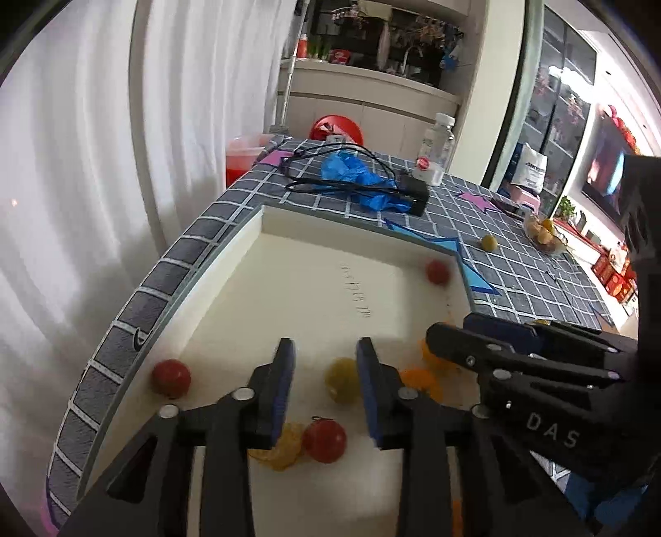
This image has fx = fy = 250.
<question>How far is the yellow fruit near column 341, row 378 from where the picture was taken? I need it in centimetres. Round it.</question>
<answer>14 centimetres</answer>
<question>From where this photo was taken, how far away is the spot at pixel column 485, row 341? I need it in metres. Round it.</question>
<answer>0.10 metres</answer>
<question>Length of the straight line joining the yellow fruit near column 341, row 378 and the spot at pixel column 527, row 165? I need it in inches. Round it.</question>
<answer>77 inches</answer>
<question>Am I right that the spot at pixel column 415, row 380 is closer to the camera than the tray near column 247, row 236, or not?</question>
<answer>yes</answer>
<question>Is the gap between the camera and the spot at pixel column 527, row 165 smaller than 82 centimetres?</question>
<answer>no</answer>
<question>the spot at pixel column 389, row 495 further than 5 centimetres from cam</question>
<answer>yes</answer>
